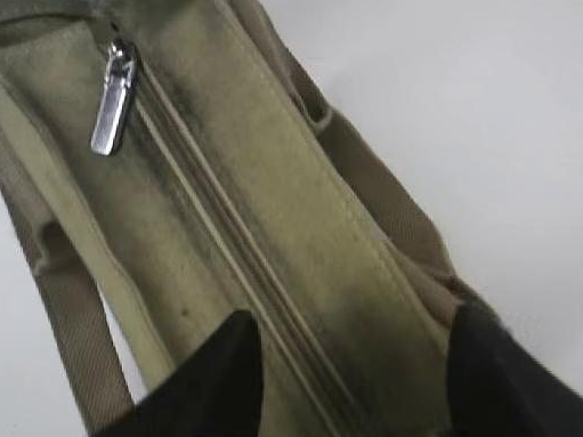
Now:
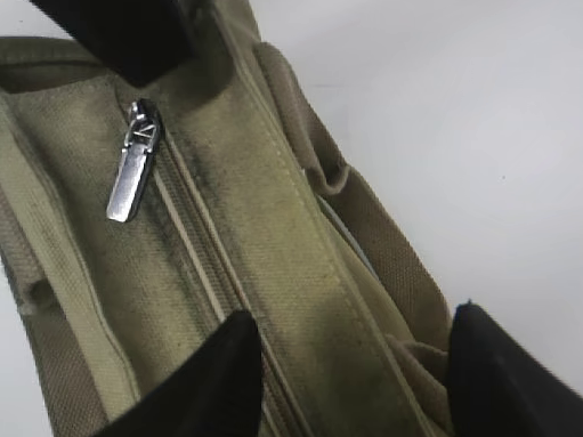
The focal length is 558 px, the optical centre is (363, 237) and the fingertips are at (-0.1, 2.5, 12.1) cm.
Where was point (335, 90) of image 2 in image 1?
[327, 62]
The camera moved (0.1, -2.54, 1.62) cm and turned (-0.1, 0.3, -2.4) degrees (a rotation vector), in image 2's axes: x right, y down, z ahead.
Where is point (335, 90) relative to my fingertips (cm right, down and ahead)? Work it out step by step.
In image 1: (327, 62)
Lens distortion: small
Corrected for the turn = (327, 62) rotated by (0.1, -0.3, 2.4) degrees = (331, 59)
Parallax in y = 59 - 90 = -31 px
Pixels from centre = 59 - 237 = -178 px
Depth = (focal length × move down - pixels from centre × move ahead) / parallax = (558 × (-2.54) - (-178) × 1.62) / (-31) = (-1417.32 - (-288.36)) / (-31) = -1128.96 / (-31) = 36.4 cm
Right of the camera = (x - centre x) × depth / focal length = (335 - 363) × 36.4 / 558 = -1.8 cm
Down from the camera = (y - centre y) × depth / focal length = (90 - 237) × 36.4 / 558 = -9.6 cm
Offset = (right, down, depth) - fingertips = (-1.8, -9.6, 36.4) - (-0.1, 2.5, 12.1) = (-1.7, -12.1, 24.3) cm
Would closing now pinch that exact spot? no
